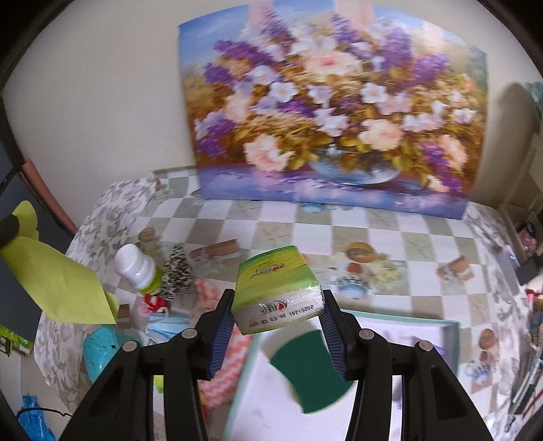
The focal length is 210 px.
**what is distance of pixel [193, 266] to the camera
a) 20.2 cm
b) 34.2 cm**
b) 34.2 cm

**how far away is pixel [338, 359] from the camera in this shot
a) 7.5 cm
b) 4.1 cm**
a) 7.5 cm

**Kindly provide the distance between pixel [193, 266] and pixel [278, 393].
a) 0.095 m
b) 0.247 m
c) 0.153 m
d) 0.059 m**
b) 0.247 m

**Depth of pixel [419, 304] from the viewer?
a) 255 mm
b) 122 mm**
a) 255 mm

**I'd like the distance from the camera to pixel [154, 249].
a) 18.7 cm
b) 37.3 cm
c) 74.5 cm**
b) 37.3 cm

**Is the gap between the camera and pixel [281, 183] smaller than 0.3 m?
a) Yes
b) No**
b) No

